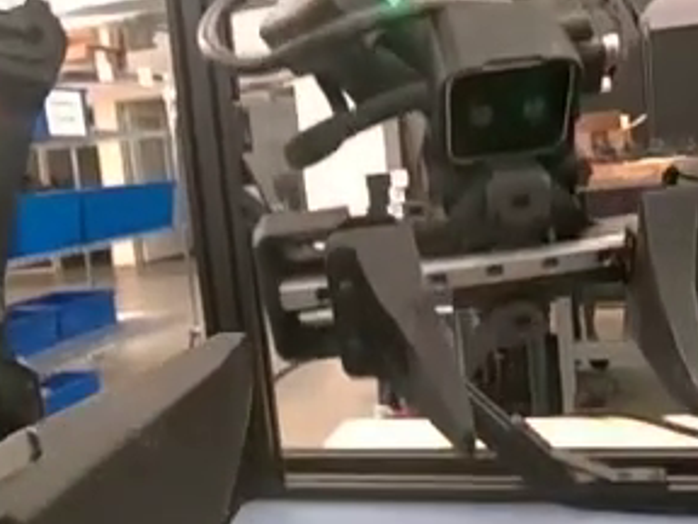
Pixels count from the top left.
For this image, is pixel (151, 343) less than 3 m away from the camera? No
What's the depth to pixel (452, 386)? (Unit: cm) 22.8 cm
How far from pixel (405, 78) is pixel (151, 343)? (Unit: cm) 365.6 cm
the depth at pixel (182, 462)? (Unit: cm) 8.7 cm
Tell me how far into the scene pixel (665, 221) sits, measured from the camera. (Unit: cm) 25.7 cm
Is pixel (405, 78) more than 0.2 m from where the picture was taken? Yes
